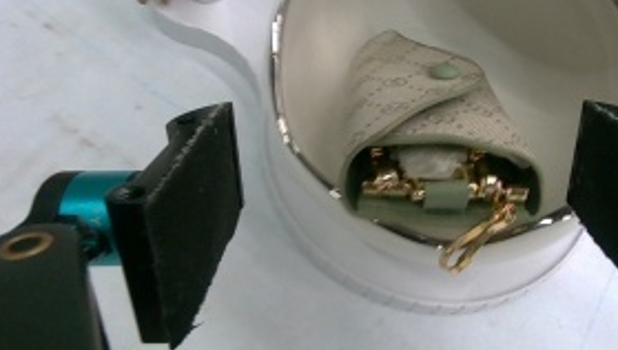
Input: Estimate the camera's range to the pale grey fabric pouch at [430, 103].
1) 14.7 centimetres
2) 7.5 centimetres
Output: 1
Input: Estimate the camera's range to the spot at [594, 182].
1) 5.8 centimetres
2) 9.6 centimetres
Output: 2
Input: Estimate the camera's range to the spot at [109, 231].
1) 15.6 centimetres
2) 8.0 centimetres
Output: 2
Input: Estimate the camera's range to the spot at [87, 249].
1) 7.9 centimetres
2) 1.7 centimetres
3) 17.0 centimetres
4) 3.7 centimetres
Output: 1
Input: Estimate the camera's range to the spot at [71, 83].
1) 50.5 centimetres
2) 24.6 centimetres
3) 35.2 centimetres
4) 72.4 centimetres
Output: 2
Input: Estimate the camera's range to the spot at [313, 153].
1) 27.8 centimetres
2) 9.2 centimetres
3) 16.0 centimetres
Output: 3
